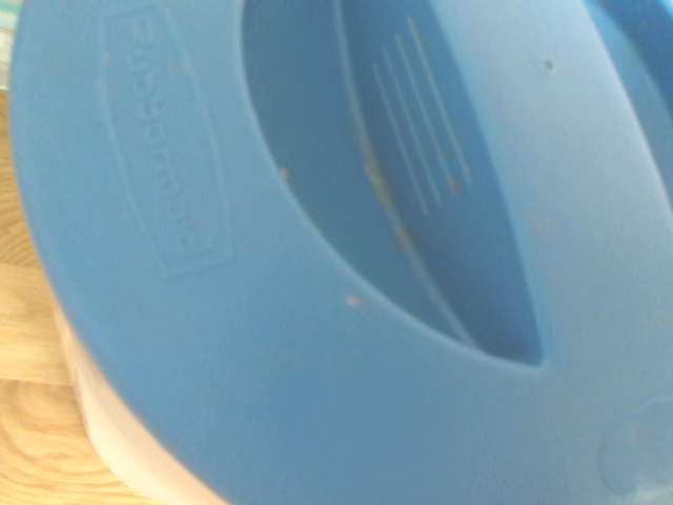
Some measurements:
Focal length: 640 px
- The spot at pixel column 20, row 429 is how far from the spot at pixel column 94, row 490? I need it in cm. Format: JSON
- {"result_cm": 4.2}
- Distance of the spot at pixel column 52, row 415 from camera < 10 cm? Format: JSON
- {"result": false}
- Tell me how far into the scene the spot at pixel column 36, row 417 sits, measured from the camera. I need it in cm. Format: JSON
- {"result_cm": 28.6}
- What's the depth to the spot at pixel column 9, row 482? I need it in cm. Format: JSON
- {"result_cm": 27.6}
